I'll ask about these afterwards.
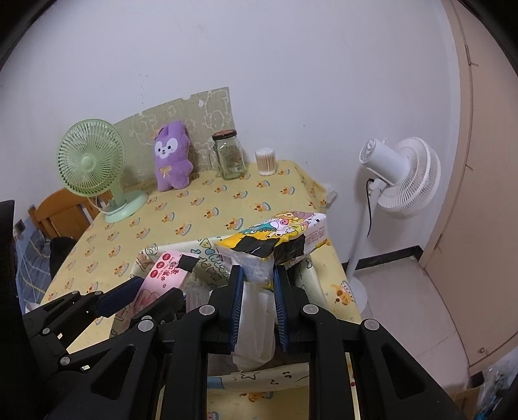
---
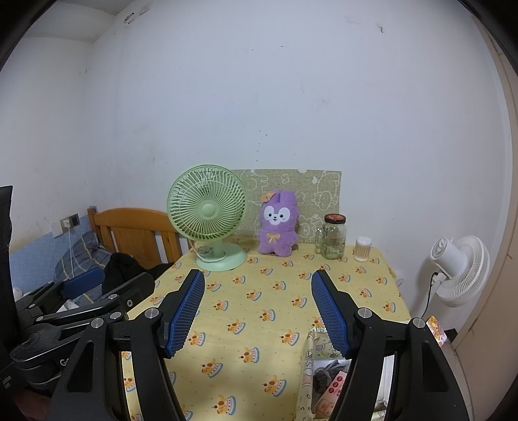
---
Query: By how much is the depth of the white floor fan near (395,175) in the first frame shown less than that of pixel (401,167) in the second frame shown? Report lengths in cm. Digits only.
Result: 7.5
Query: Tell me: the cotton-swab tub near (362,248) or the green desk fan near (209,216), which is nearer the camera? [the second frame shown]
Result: green desk fan
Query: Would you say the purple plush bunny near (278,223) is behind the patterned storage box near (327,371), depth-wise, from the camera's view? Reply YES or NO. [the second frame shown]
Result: YES
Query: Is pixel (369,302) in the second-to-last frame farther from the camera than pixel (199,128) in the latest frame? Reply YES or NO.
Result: YES
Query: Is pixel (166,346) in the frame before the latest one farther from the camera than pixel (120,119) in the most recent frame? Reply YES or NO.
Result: NO
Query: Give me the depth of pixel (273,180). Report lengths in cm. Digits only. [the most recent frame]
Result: 71.2
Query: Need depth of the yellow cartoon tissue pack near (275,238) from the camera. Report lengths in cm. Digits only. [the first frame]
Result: 11.9
